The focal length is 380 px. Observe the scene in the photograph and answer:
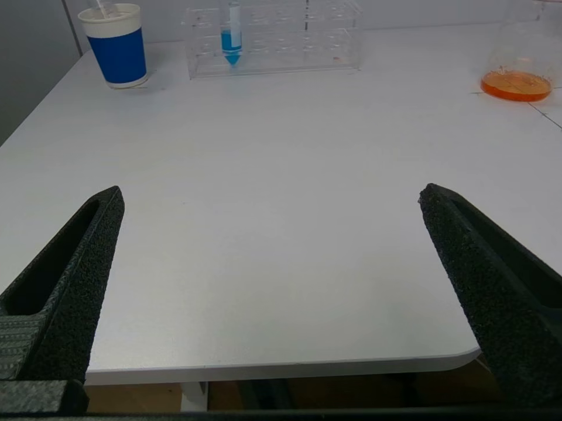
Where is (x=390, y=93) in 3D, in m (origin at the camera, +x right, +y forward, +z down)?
(0.132, 0.473, -0.143)

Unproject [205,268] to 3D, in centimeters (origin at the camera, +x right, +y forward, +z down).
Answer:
(-5.5, 27.0, 4.2)

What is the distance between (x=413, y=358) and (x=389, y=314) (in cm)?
3.0

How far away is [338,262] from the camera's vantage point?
27.4cm

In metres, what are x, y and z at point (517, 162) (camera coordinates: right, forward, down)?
(0.214, 0.362, -0.043)

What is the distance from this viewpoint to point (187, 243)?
0.287m

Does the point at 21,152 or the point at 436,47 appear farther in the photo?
the point at 436,47

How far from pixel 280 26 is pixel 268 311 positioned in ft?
1.707

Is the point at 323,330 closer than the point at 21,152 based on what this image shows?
Yes

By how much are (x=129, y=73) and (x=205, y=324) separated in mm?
395

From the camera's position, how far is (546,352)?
7.4cm

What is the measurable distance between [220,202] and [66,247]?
23.5 cm

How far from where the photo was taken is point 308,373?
22.3 cm

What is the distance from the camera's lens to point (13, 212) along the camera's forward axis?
0.314 meters

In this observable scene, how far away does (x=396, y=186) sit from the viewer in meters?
0.337

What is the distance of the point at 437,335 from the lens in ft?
0.764

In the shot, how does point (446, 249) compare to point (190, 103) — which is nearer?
point (446, 249)

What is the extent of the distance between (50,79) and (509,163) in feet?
2.653

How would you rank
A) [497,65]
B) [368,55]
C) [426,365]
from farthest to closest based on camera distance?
1. [368,55]
2. [497,65]
3. [426,365]

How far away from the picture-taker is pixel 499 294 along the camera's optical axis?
3.46 inches

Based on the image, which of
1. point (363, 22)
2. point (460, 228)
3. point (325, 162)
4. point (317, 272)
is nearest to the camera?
point (460, 228)

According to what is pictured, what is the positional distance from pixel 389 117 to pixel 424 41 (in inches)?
10.52

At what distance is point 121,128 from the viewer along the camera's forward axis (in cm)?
42.1
